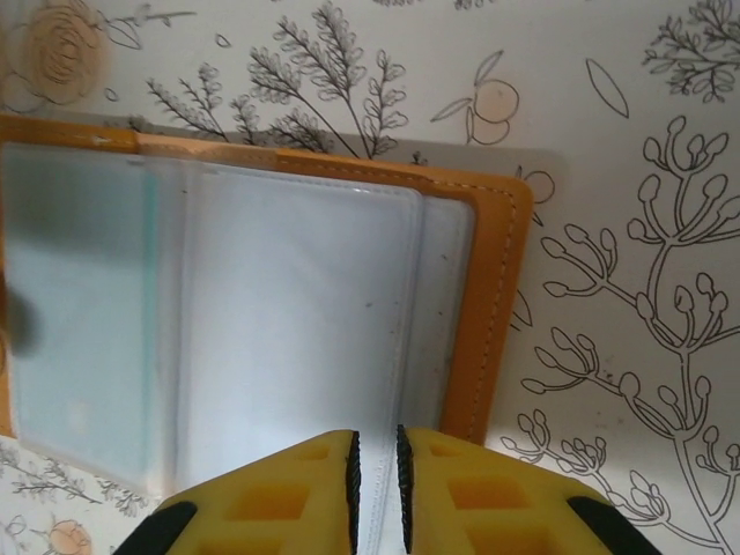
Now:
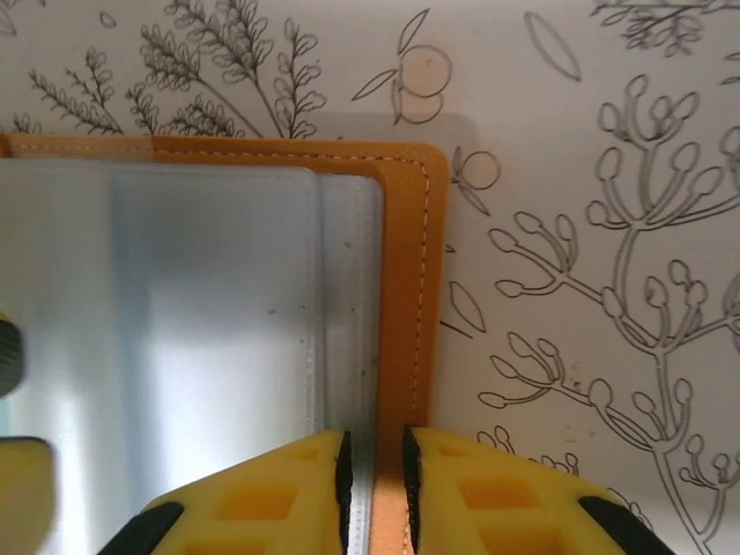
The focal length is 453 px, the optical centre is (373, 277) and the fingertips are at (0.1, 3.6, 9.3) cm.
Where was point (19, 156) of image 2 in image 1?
[143, 153]
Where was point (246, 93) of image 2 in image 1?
[338, 109]
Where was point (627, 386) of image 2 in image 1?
[653, 380]
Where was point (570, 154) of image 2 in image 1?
[616, 178]
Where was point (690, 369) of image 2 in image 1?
[711, 367]
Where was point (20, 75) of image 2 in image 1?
[139, 82]
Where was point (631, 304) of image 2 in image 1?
[661, 309]
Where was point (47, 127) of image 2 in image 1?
[157, 128]
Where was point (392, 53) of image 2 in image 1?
[469, 85]
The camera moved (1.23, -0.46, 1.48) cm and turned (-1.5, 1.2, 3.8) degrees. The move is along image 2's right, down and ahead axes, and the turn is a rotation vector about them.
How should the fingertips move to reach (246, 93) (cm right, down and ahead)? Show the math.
Same point in image 1: (338, 109)
Lens distortion: small
Without the rotation = (338, 109) rotated by (1.5, -1.2, -3.8) degrees = (316, 98)
Parallax in x = 316 - 246 = 70 px
Pixels from centre = 316 - 373 = -57 px
Depth = (focal length * move right - pixels from centre * move ahead) / parallax = (453 * 1.23 - (-57) * 1.48) / 70 = (557.19 - (-84.36)) / 70 = 641.55 / 70 = 9.2 cm
Right of the camera = (x - centre x) * depth / focal length = (246 - 373) * 9.2 / 453 = -2.6 cm
Down from the camera = (y - centre y) * depth / focal length = (93 - 277) * 9.2 / 453 = -3.7 cm
From the fingertips = (right, down, depth) - fingertips = (-2.6, -3.7, 9.2) - (0.1, 3.6, 9.3) = (-2.7, -7.3, -0.1) cm
Would closing now pinch that exact spot? no
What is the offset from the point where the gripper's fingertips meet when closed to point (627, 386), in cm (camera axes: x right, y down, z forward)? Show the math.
Same point in image 1: (653, 380)
Lens distortion: small
Without the rotation = (653, 380) rotated by (1.5, -1.2, -3.8) degrees = (644, 348)
Parallax in y = 348 - 386 = -38 px
Pixels from centre = 348 - 277 = 71 px
Depth = (focal length * move down - pixels from centre * move ahead) / parallax = (453 * (-0.46) - 71 * 1.48) / (-38) = (-208.38 - 105.08) / (-38) = -313.46 / (-38) = 8.2 cm
Right of the camera = (x - centre x) * depth / focal length = (627 - 373) * 8.2 / 453 = 4.6 cm
Down from the camera = (y - centre y) * depth / focal length = (386 - 277) * 8.2 / 453 = 2.0 cm
From the fingertips = (right, down, depth) - fingertips = (4.6, 2.0, 8.2) - (0.1, 3.6, 9.3) = (4.5, -1.6, -1.1) cm
Would closing now pinch that exact spot? maybe
